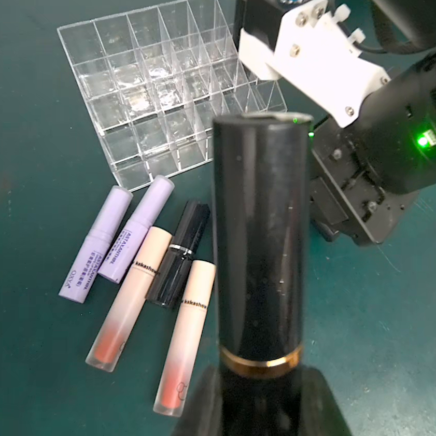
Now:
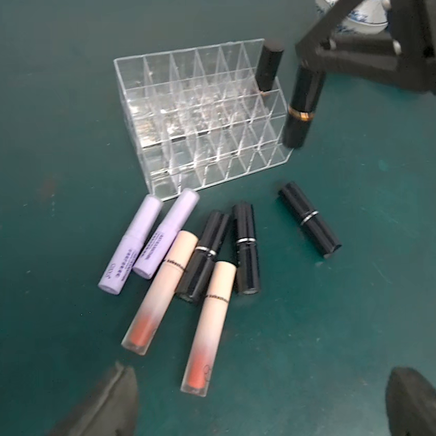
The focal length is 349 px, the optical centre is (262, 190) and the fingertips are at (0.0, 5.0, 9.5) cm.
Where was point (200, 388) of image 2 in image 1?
[175, 408]
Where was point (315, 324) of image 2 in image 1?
[310, 324]
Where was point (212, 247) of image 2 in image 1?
[187, 244]
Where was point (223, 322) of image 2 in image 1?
[200, 331]
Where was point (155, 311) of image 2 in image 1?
[123, 323]
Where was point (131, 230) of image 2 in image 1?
[95, 230]
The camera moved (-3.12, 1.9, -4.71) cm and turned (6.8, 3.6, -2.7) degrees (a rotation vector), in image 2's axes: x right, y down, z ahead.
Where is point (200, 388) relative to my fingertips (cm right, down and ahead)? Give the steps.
Match in image 1: (175, 408)
Lens distortion: small
Without the rotation = (175, 408) rotated by (-6.8, -3.6, 2.7) degrees = (130, 470)
Shift in y = 470 - 388 = 82 px
Pixels from centre = 470 - 190 = 280 px
Depth = (focal length * move down - pixels from centre * move ahead) / shift = (349 * 1.9 - 280 * (-4.71)) / 82 = (663.1 - (-1318.8)) / 82 = 1981.9 / 82 = 24.2 cm
Right of the camera ≈ -4.2 cm
Down from the camera ≈ 12.9 cm
Offset = (right, down, depth) - fingertips = (-4.2, 12.9, 24.2) - (0.0, 5.0, 9.5) = (-4.2, 7.9, 14.7) cm
If I closed now, would that point be between the fingertips? no
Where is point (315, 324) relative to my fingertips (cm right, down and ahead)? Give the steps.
Match in image 1: (310, 324)
Lens distortion: small
Without the rotation = (310, 324) rotated by (-6.8, -3.6, 2.7) degrees = (282, 375)
Shift in y = 375 - 324 = 51 px
Pixels from centre = 375 - 190 = 185 px
Depth = (focal length * move down - pixels from centre * move ahead) / shift = (349 * 1.9 - 185 * (-4.71)) / 51 = (663.1 - (-871.35)) / 51 = 1534.45 / 51 = 30.1 cm
Right of the camera ≈ 4.6 cm
Down from the camera ≈ 10.8 cm
Offset = (right, down, depth) - fingertips = (4.6, 10.8, 30.1) - (0.0, 5.0, 9.5) = (4.6, 5.8, 20.6) cm
If I closed now, would that point be between the fingertips? no
